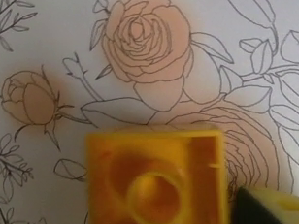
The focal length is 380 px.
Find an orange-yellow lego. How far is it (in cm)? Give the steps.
Pixel: (154, 208)
Edge pixels: (91, 218), (227, 214)
Span in the image = √((227 - 91)² + (218 - 214)²) = 136 px
Real span ≈ 3.2 cm
Distance from the camera = focal length × real span / span in the image = 380 × 3.2 / 136 = 8.9 cm
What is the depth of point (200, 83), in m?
0.107
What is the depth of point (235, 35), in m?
0.106
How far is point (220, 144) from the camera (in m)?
0.087
